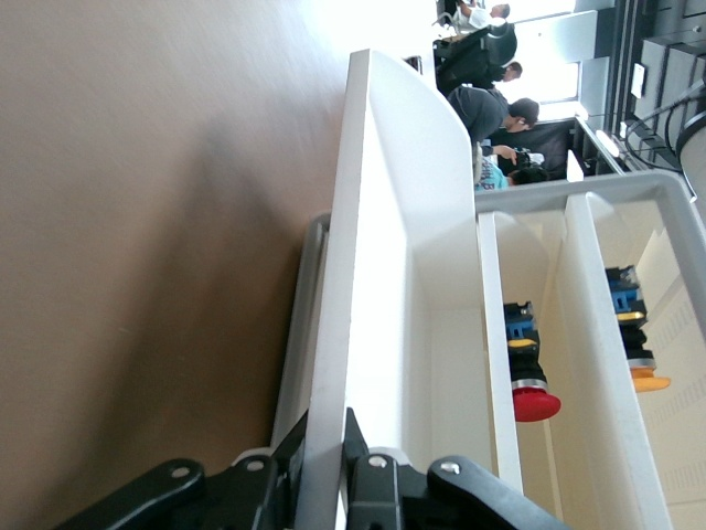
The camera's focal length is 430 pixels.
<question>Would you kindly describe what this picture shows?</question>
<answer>A black gripper grasps the edge of a pale divided bin holding a red-capped and an orange-capped part beside a brown surface, with people in a bright room in the background.</answer>
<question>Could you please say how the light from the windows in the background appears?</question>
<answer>Very bright and overexposed.</answer>
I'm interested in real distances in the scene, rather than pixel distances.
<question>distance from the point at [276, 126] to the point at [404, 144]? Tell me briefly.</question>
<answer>The distance is about 4.1 in.</answer>
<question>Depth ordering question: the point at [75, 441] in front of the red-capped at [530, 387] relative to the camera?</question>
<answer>yes</answer>
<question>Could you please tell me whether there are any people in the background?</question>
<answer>Yes, there are.</answer>
